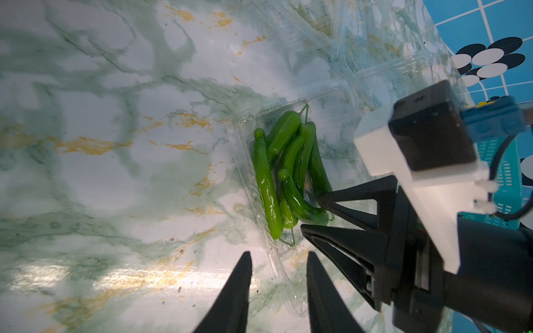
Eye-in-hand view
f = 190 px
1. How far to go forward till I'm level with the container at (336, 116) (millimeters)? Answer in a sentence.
Only counting the approach direction, the container at (336, 116) is forward of the fingertip plane by 189 mm.
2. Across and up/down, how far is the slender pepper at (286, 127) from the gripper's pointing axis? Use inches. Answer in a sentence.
It's 0.4 in right and 1.0 in up in the gripper's frame.
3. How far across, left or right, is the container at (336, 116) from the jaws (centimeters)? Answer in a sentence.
Seen from the wrist camera, the container at (336, 116) is offset from the fingertips by 8.3 cm right.
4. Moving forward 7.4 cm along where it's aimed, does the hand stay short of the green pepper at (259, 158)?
Yes.
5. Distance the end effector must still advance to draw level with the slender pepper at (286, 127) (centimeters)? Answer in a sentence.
Ignoring sideways offset, the slender pepper at (286, 127) is ahead of the fingertips along the approach axis by 12.0 cm.
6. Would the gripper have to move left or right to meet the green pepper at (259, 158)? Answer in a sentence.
From the hand's current position, the green pepper at (259, 158) is to the left.
